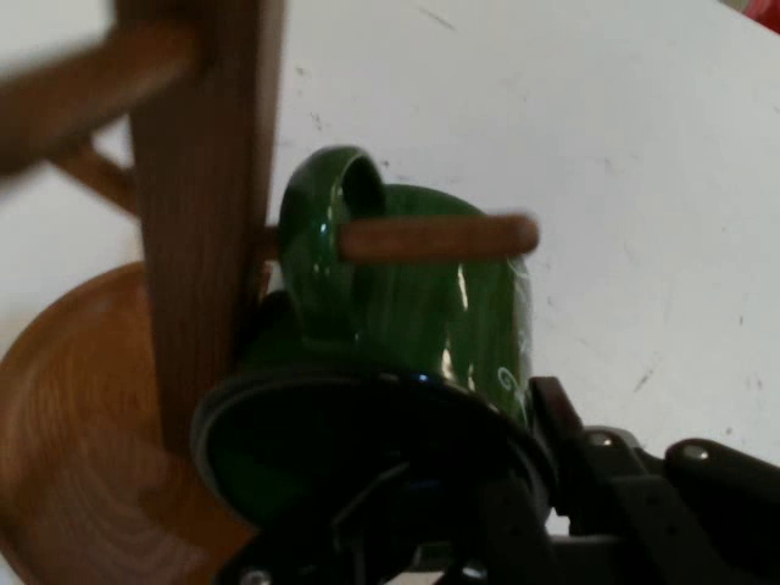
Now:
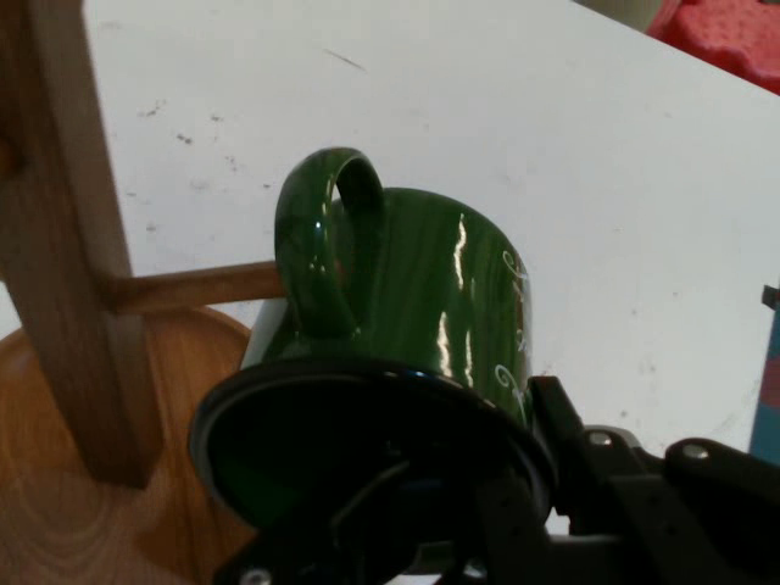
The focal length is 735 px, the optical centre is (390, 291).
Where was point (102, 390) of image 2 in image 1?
[215, 352]
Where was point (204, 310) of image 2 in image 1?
hidden
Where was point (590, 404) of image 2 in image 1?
[695, 411]
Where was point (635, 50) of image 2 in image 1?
[742, 36]
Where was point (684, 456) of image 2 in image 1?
on the gripper
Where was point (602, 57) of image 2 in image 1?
[708, 40]
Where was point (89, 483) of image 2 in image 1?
[161, 452]
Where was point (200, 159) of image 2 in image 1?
[284, 112]
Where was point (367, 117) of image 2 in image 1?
[460, 83]
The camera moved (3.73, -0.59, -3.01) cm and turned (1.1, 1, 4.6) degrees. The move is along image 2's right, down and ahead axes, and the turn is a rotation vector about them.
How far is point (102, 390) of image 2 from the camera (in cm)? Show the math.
Same point in image 1: (215, 352)
Lens distortion: small
Corrected for the turn = (215, 352) rotated by (-1.1, -1, -4.6) degrees = (207, 381)
Disparity in x = 207 - 102 = 105 px
Pixels from centre = 207 - 390 = -183 px
Depth = (focal length · move right - pixels from centre · move ahead) / disparity = (735 · 3.73 - (-183) · (-3.01)) / 105 = (2741.55 - 550.83) / 105 = 2190.72 / 105 = 20.9 cm
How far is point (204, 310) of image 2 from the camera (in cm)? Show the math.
Same point in image 1: hidden, so can't triangulate
Depth ≈ 35.2 cm
